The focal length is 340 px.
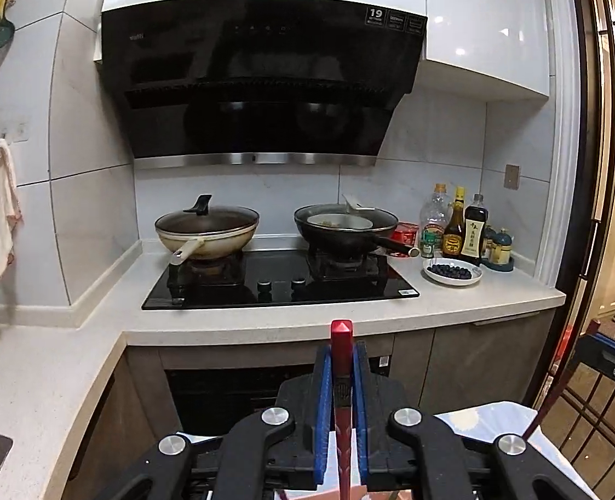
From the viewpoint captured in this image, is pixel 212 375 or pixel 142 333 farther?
pixel 212 375

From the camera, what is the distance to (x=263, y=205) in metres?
1.250

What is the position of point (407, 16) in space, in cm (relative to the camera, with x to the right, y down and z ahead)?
(25.1, -63.5, 72.4)

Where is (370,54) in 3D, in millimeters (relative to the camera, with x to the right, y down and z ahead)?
(158, -532, 795)

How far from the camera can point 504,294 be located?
910mm

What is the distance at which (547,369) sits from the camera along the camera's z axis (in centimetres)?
99.3

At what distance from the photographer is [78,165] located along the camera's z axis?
70.9 cm

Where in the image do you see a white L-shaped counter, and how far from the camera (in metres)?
[450,302], 0.864 metres

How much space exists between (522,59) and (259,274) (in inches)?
44.20

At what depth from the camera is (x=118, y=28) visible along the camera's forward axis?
64.6 centimetres

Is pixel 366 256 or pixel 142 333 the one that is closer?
pixel 142 333

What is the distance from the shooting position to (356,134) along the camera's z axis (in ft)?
3.636

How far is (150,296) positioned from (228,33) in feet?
2.367

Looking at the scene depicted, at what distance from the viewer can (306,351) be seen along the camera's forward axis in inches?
31.00

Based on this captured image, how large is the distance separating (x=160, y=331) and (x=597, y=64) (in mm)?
1535

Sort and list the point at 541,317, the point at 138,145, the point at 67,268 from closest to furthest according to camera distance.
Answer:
the point at 67,268 < the point at 541,317 < the point at 138,145

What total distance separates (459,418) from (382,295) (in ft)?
1.401

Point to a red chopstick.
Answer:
[342, 477]

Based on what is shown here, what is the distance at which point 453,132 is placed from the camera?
1.272m
